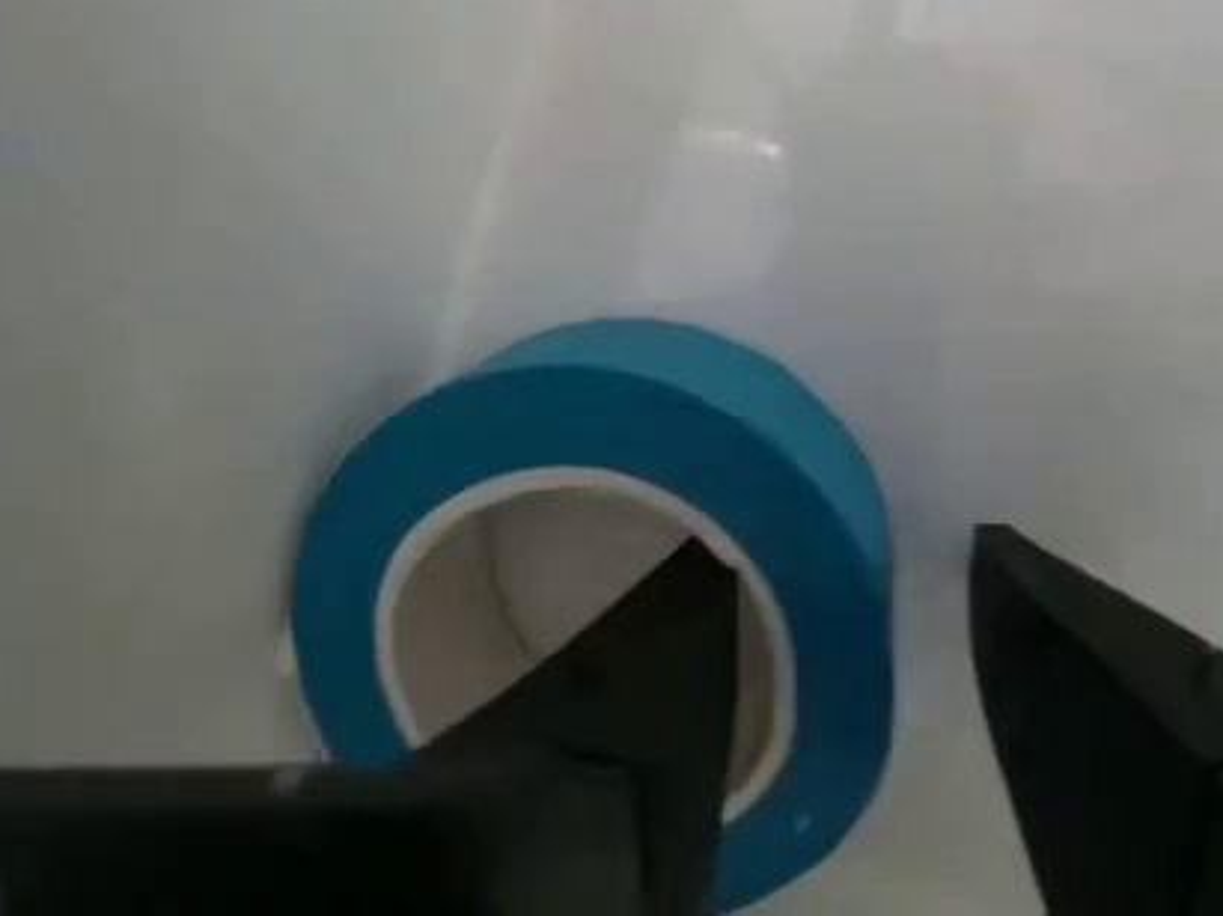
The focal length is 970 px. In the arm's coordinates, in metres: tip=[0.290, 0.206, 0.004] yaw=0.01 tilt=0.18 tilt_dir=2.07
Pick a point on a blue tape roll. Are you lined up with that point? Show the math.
Blue tape roll: pixel (688, 411)
Spot straight below the gripper: (846, 558)
Error right in the picture ≈ -0.015 m
Error up in the picture ≈ 0.021 m
Picture right, in the arm's axes = (cos(yaw), sin(yaw)) = (cos(0.01), sin(0.01)) = (1.000, 0.010)
Picture up, in the arm's axes = (-sin(yaw), cos(yaw)) = (-0.010, 1.000)
Move = error right × picture right + error up × picture up = -0.015 × (1.000, 0.010) + 0.021 × (-0.010, 1.000) = (-0.015, 0.021) m
Target = tip + move = (0.290, 0.206) + (-0.015, 0.021) = (0.275, 0.227) m
Distance to move = √((-0.015)² + 0.021²) = 0.026 m
Lined up (within 0.02 m)? 0.026 ≥ 0.02, so no
